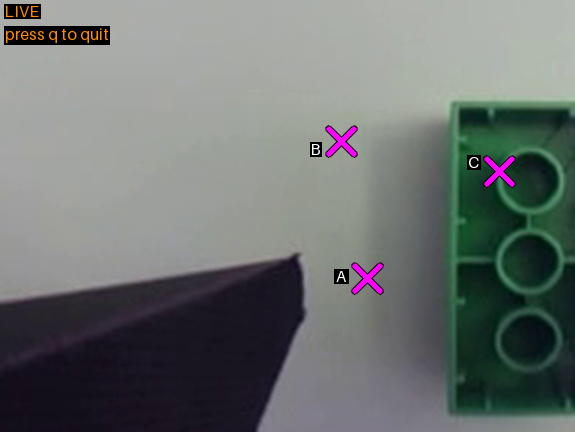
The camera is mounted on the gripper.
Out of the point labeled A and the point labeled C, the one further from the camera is the point labeled A.
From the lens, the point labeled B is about 0.157 m away.
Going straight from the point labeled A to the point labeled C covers 0.044 m.
